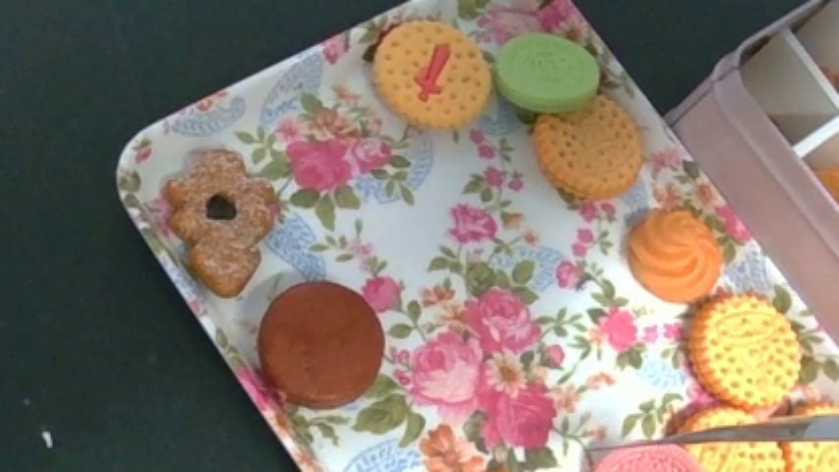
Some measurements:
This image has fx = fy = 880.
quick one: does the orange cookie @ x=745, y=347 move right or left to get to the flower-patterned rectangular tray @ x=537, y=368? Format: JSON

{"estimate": "left"}

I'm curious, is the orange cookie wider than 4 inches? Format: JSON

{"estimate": false}

